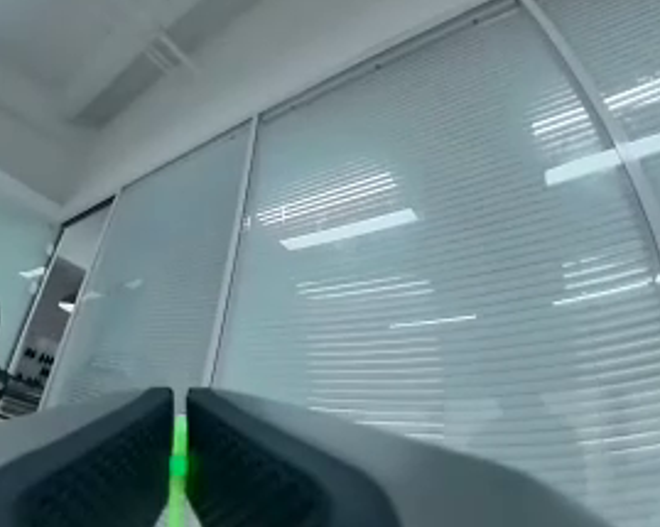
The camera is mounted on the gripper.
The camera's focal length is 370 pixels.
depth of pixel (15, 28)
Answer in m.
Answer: 1.77
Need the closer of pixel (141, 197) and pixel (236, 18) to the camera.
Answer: pixel (141, 197)
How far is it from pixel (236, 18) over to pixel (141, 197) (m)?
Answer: 1.46
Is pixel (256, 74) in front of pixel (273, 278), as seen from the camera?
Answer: No
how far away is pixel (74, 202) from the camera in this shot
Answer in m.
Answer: 2.33
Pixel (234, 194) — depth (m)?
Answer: 1.37
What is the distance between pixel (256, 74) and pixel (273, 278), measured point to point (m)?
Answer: 1.13
